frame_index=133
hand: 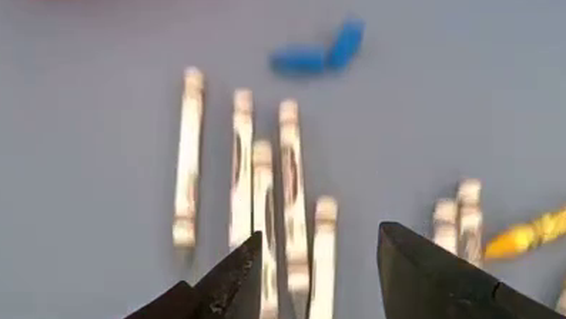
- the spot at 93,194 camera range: 7.4 inches
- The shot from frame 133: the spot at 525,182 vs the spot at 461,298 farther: The spot at 525,182
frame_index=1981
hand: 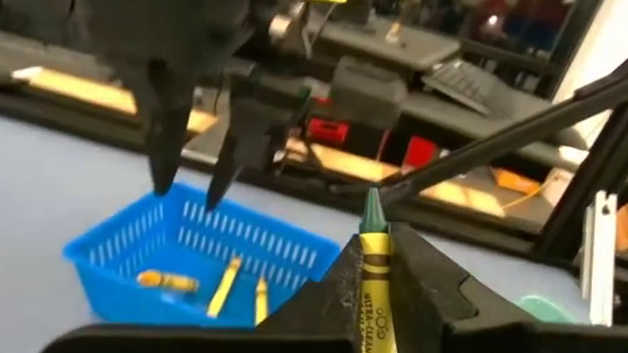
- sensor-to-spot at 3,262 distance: 11.3 inches
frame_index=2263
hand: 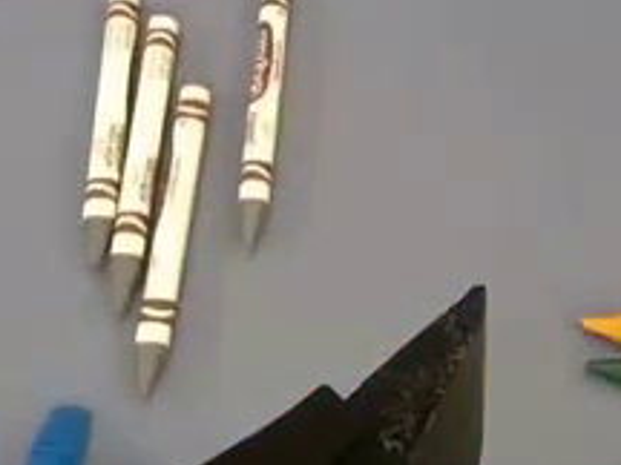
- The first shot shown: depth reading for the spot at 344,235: 7.1 inches
